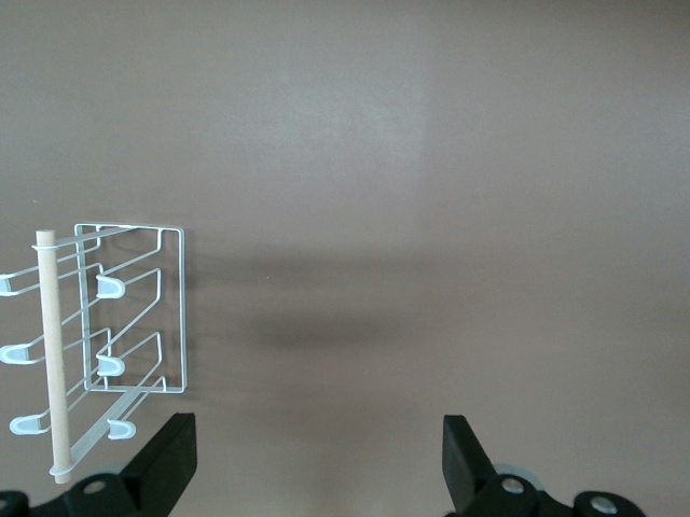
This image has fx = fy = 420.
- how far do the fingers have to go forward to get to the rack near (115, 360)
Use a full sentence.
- In the pointing direction, the distance still to close between the jaws and the rack is 237 mm.
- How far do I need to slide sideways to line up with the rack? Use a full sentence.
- The lateral move that lines the hand up with the rack is 217 mm to the left.
